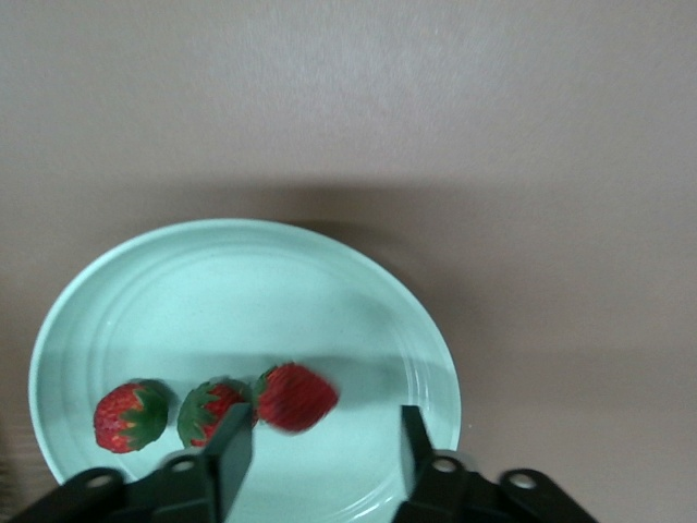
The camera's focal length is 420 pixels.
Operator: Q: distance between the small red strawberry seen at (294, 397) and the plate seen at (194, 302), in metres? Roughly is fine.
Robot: 0.07 m.
